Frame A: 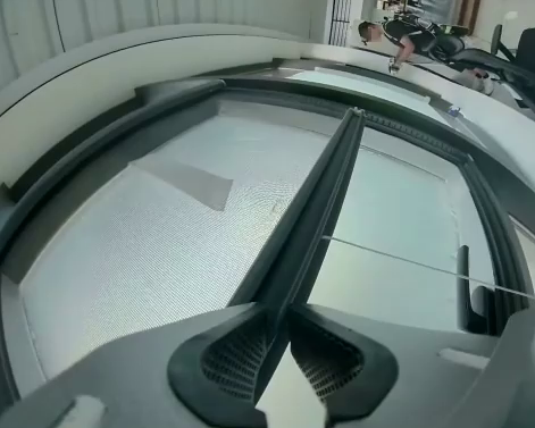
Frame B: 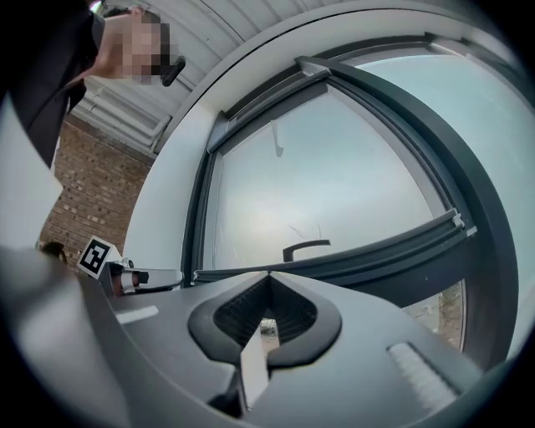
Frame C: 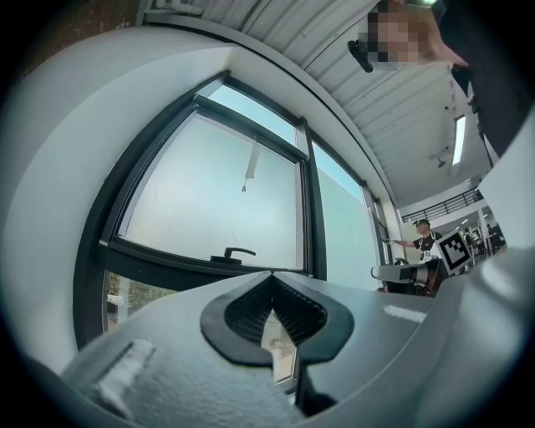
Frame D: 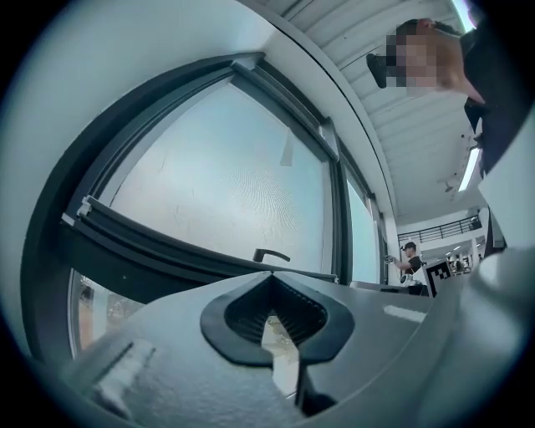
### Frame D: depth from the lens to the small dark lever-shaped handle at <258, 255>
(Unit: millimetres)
325

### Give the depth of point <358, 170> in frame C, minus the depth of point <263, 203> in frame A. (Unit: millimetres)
1492

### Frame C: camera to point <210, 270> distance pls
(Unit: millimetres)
347

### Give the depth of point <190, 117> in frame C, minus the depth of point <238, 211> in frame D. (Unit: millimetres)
167

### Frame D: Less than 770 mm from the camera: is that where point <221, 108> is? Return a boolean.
True

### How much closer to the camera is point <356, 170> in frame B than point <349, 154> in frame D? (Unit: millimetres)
1070

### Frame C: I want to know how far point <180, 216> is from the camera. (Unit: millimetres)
404

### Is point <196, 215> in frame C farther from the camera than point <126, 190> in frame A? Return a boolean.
True

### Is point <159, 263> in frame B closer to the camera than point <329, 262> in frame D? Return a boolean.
True

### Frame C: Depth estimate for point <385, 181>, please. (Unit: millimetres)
1957

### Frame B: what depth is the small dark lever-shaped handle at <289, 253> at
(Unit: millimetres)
315

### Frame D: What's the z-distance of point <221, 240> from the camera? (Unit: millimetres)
298

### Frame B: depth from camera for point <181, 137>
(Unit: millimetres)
627

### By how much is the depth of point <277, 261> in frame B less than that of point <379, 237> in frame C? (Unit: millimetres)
1148

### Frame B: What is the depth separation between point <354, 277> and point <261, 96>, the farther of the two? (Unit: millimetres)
747

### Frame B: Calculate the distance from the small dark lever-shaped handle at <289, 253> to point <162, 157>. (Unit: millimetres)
731

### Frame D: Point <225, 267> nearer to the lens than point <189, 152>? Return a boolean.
True

